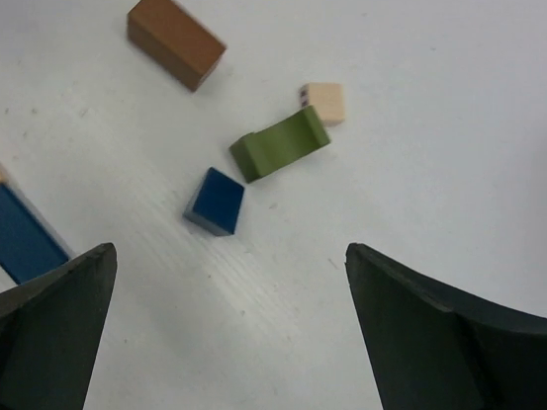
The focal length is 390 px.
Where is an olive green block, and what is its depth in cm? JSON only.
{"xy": [262, 151], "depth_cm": 25.6}
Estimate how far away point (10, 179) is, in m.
0.233
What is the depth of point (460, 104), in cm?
34.0
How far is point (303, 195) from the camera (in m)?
0.286
